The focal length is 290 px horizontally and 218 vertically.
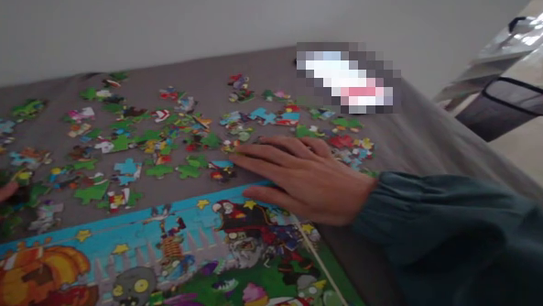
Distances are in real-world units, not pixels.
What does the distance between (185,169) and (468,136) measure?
345mm

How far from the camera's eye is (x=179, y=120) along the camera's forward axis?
0.351m

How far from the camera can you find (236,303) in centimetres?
24.1

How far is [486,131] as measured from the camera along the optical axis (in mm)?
1262

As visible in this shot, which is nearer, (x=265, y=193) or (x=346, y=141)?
(x=265, y=193)

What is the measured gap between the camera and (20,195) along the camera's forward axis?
27.2 centimetres

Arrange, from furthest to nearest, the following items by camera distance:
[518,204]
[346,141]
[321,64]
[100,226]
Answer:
1. [321,64]
2. [346,141]
3. [100,226]
4. [518,204]

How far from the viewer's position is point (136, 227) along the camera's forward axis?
26.7 centimetres

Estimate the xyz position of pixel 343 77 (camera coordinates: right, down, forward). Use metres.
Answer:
(0.105, -0.150, 0.430)

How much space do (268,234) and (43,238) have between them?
198 millimetres

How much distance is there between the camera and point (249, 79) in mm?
411

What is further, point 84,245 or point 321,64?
point 321,64

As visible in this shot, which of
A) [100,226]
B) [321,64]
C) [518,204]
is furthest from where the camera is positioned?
[321,64]

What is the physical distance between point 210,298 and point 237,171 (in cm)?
14.9

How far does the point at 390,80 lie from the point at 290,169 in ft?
0.875

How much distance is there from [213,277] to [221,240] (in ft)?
0.122

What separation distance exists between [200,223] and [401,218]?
16.9 centimetres

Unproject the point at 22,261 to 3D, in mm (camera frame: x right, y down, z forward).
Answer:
(-203, 118, 235)

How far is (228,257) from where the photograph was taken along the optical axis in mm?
262

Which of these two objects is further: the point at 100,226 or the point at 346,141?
the point at 346,141

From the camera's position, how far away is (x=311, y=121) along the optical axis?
1.232ft

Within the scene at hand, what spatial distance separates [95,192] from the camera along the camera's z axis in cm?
28.3

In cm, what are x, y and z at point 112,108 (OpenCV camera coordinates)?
(-20.0, -7.5, 34.7)
